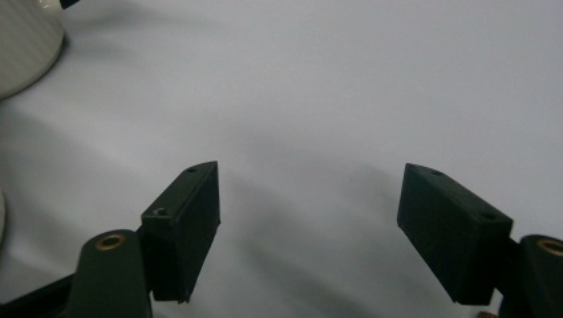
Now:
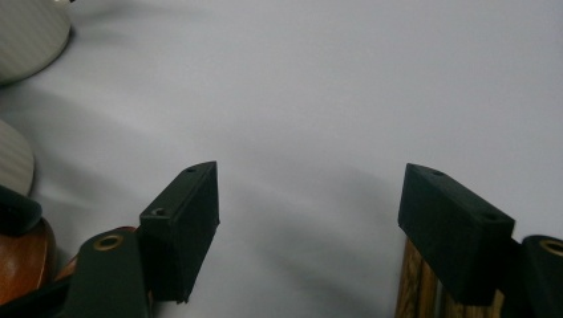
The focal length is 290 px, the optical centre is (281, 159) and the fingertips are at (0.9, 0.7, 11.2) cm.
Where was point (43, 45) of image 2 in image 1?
[28, 60]
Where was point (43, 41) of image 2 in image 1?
[29, 55]
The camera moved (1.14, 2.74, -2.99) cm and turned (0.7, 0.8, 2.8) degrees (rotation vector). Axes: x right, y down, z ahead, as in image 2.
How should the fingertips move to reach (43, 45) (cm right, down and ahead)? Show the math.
Same point in image 1: (28, 60)
Lens distortion: small
Without the rotation = (28, 60) rotated by (-0.7, -0.8, -2.8) degrees = (17, 75)
Disparity in y = 75 - 45 = 30 px
Pixels from centre = 75 - 159 = -84 px
Depth = (focal length · move down - pixels from centre · move ahead) / disparity = (290 · 2.74 - (-84) · (-2.99)) / 30 = (794.6 - 251.16) / 30 = 543.44 / 30 = 18.1 cm
Right of the camera ≈ -15.0 cm
Down from the camera ≈ -7.2 cm
From the fingertips = (right, down, depth) - fingertips = (-15.0, -7.2, 18.1) - (0.9, 0.7, 11.2) = (-15.9, -7.9, 6.9) cm
Would closing now pinch that exact spot? no
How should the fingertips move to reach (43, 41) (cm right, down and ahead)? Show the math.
Same point in image 1: (29, 55)
Lens distortion: small
Without the rotation = (29, 55) rotated by (-0.7, -0.8, -2.8) degrees = (18, 70)
Disparity in y = 70 - 41 = 29 px
Pixels from centre = 70 - 159 = -89 px
Depth = (focal length · move down - pixels from centre · move ahead) / disparity = (290 · 2.74 - (-89) · (-2.99)) / 29 = (794.6 - 266.11) / 29 = 528.49 / 29 = 18.2 cm
Right of the camera ≈ -15.1 cm
Down from the camera ≈ -7.5 cm
From the fingertips = (right, down, depth) - fingertips = (-15.1, -7.5, 18.2) - (0.9, 0.7, 11.2) = (-16.0, -8.2, 7.0) cm
Would closing now pinch that exact spot? no
